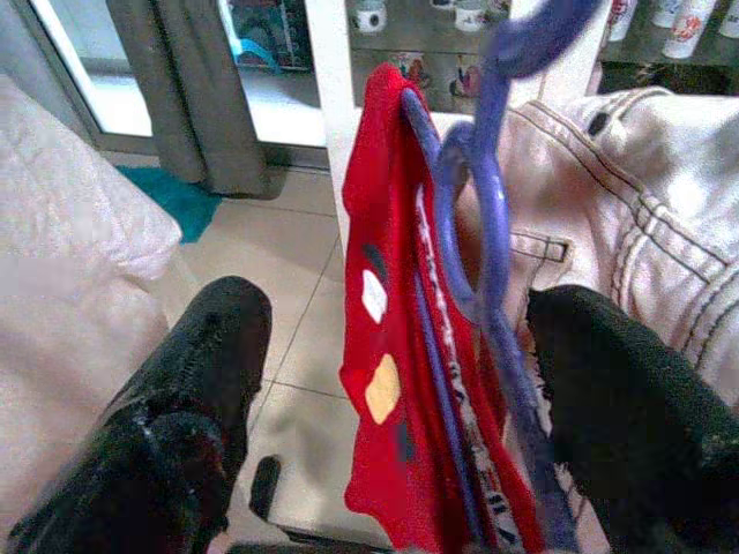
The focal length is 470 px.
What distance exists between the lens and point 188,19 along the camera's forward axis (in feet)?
3.188

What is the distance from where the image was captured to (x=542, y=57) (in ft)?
0.224

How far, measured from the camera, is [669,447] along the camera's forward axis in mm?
62

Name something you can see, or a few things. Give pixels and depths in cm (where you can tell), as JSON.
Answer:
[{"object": "purple hanger", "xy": [491, 196]}, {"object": "pale denim jacket", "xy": [647, 196], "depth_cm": 18.3}]

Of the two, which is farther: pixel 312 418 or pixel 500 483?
pixel 312 418

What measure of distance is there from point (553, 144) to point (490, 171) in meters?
0.148

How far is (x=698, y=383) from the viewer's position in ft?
0.214

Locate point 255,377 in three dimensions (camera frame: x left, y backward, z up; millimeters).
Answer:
(21, -89, -21)

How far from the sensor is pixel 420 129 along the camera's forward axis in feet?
0.482

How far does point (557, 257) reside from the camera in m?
0.210

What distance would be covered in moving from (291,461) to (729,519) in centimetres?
92.6

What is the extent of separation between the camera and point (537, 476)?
86 mm

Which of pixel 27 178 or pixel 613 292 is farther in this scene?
pixel 27 178

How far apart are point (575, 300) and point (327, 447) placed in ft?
2.928

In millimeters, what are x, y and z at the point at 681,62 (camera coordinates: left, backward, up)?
(-446, -661, 291)

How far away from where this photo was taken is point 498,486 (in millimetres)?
140

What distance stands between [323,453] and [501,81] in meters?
0.912

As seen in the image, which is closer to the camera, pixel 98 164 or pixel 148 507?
pixel 148 507
